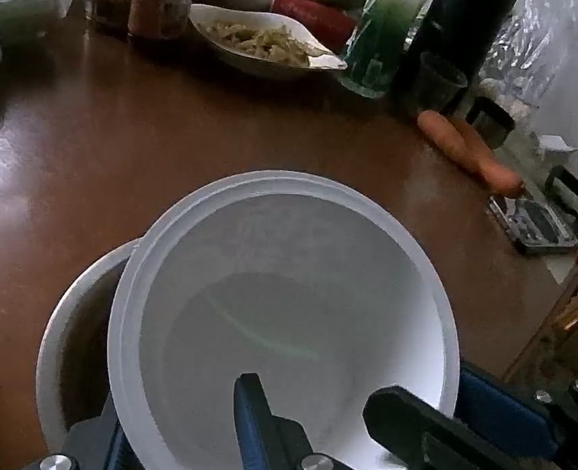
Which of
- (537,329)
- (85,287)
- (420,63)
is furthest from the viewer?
(420,63)

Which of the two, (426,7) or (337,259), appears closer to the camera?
(337,259)

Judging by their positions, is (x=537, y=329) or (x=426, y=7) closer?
(x=537, y=329)

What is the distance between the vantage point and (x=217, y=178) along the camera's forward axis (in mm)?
286

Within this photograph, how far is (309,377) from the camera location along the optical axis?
152 millimetres

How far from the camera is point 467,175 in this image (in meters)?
0.453

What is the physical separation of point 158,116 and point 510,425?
0.311m

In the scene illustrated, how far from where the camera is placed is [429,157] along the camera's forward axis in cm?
44.0

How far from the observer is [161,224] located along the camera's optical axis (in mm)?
113

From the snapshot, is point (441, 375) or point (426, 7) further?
point (426, 7)

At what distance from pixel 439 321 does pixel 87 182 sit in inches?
8.66

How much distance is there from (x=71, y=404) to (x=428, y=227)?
30.7 centimetres

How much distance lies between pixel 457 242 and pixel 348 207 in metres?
0.252

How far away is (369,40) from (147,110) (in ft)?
0.893

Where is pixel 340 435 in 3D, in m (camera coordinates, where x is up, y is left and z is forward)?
(-0.073, -0.022, 0.140)

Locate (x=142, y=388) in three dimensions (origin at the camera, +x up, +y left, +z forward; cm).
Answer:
(-3.6, 3.4, 8.8)

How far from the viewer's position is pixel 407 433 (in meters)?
0.103

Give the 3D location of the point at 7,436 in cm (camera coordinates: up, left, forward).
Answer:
(-8.6, 11.7, 13.1)

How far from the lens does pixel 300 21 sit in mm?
509

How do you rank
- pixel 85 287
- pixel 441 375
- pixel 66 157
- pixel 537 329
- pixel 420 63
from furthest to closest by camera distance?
1. pixel 420 63
2. pixel 537 329
3. pixel 66 157
4. pixel 85 287
5. pixel 441 375

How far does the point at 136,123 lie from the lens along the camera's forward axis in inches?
11.76

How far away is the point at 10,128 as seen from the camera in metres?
0.250

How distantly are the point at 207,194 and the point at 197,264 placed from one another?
0.94 inches
